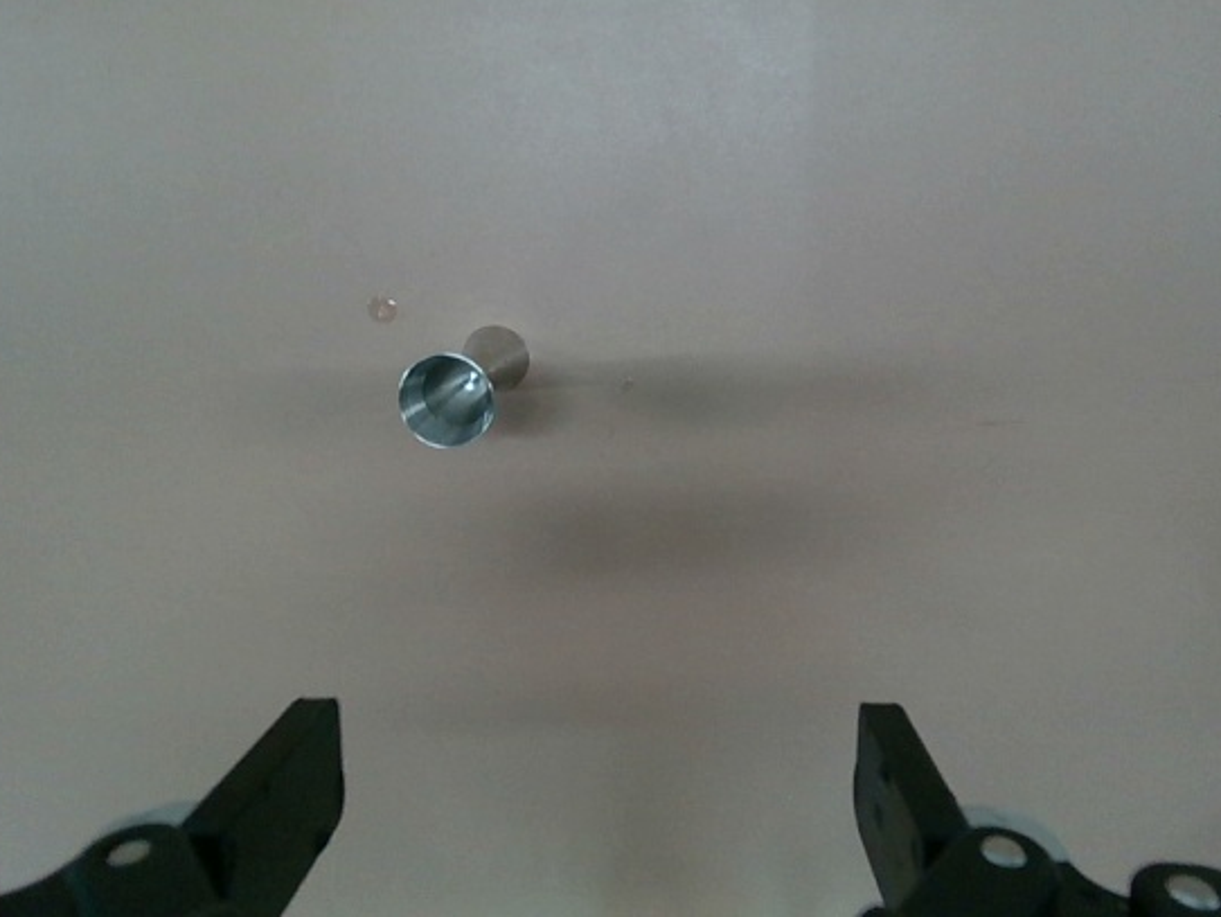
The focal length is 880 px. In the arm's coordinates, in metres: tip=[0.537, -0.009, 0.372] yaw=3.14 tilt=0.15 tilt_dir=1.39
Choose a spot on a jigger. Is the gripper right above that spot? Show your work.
Jigger: at (453, 390)
Spot straight below the gripper: (658, 341)
Offset right in the picture ≈ -0.103 m
Offset up in the picture ≈ -0.006 m
Picture right, in the arm's axes = (cos(yaw), sin(yaw)) = (cos(3.14), sin(3.14)) = (-1.000, 0.002)
Picture up, in the arm's axes = (-sin(yaw), cos(yaw)) = (-0.002, -1.000)
Move = offset right · picture right + offset up · picture up = -0.103 · (-1.000, 0.002) + (-0.006) · (-0.002, -1.000) = (0.103, 0.006) m
Goal = tip + move = (0.537, -0.009) + (0.103, 0.006) = (0.640, -0.003) m
Length of the move = √(0.103² + 0.006²) = 0.103 m
Lined up (within 0.02 m)? 0.103 ≥ 0.02, so no
